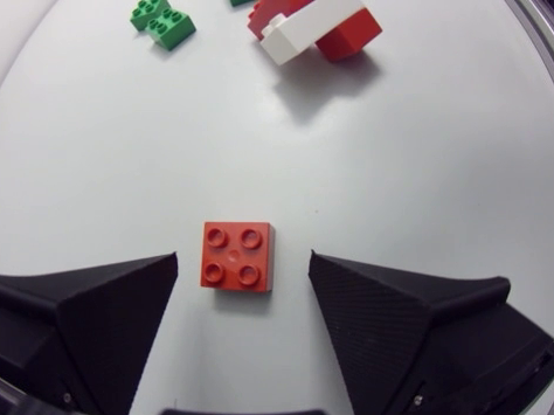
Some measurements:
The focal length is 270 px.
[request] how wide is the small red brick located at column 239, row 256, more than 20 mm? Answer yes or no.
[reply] yes
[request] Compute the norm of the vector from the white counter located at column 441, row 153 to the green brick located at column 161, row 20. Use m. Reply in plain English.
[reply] The distance from the white counter located at column 441, row 153 to the green brick located at column 161, row 20 is 0.235 m.
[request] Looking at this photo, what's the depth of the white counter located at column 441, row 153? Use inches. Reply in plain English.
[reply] The distance between the lens and the white counter located at column 441, row 153 is 4.7 in.
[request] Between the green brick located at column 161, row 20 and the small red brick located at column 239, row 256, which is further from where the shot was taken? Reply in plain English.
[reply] Seen from the camera, of the small red brick located at column 239, row 256 and the green brick located at column 161, row 20 the further one is the green brick.
